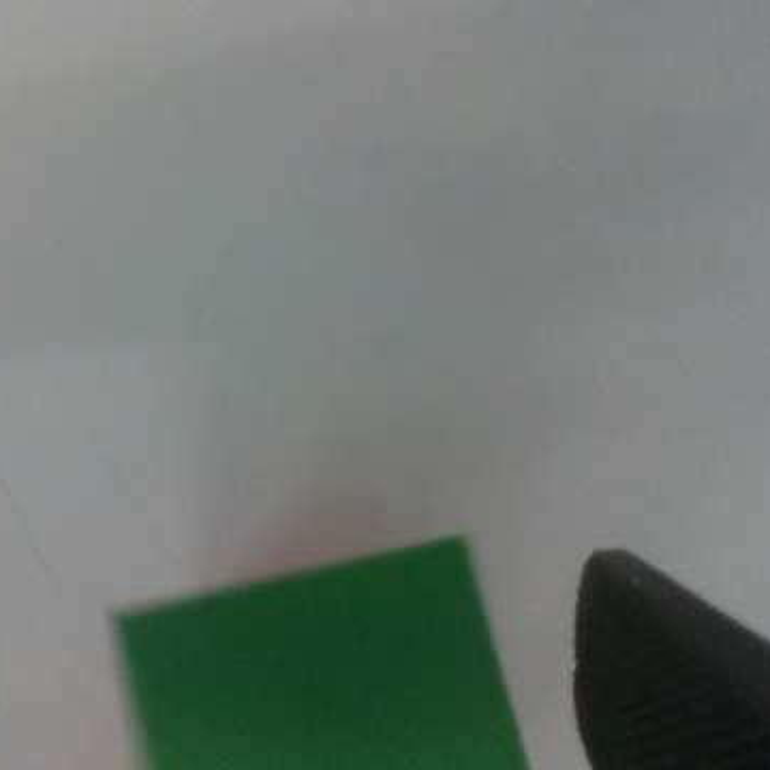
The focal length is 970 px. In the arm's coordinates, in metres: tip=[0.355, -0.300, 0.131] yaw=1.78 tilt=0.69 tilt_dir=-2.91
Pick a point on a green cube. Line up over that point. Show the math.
Green cube: pixel (313, 664)
Spot straight below the gripper: (291, 631)
Gap right in the picture ≈ 0.002 m
Gap up in the picture ≈ -0.005 m
Picture right, in the arm's axes = (cos(yaw), sin(yaw)) = (cos(1.78), sin(1.78)) = (-0.208, 0.978)
Picture up, in the arm's axes = (-sin(yaw), cos(yaw)) = (-0.978, -0.208)
Move = gap right × picture right + gap up × picture up = 0.002 × (-0.208, 0.978) + (-0.005) × (-0.978, -0.208) = (0.004, 0.003) m
Target = tip + move = (0.355, -0.300) + (0.004, 0.003) = (0.359, -0.297) m
Length of the move = √(0.004² + 0.003²) = 0.005 m
Lined up before the move (within 0.02 m)? 0.005 < 0.02, so yes
